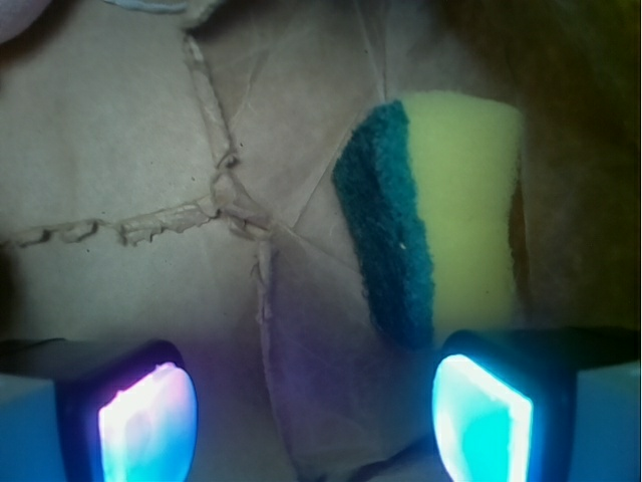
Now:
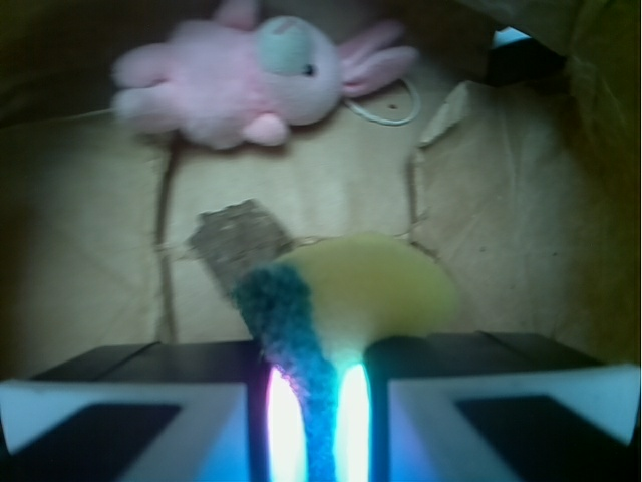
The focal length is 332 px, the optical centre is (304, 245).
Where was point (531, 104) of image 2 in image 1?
out of view
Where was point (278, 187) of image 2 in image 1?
out of view
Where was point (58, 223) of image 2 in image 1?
out of view
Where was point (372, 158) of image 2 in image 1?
[135, 74]
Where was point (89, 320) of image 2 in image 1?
out of view
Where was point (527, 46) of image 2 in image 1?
out of view
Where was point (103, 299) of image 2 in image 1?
out of view
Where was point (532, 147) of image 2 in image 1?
[401, 32]
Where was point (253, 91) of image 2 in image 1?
out of view
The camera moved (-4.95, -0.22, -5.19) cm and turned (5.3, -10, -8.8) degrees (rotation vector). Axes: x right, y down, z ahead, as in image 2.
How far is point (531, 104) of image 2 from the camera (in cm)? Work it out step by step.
Match in image 1: out of view, so can't triangulate
Depth by eye ≈ 13.7 cm
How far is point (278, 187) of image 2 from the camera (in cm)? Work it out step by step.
Match in image 1: out of view, so can't triangulate
Depth by eye ≈ 13.6 cm
